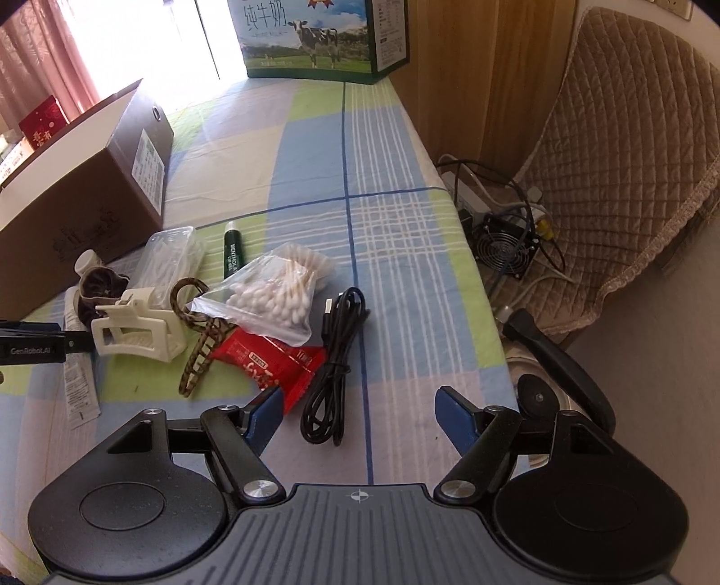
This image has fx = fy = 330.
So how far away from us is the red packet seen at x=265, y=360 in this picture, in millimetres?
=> 194 millimetres
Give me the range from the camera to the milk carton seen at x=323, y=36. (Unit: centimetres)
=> 37.5 centimetres
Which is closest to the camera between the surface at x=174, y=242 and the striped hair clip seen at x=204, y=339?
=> the striped hair clip seen at x=204, y=339
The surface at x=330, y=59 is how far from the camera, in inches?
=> 16.1 inches
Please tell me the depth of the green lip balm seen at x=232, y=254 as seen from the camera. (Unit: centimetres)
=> 26.5 centimetres
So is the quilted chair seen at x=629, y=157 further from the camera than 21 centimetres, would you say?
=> yep
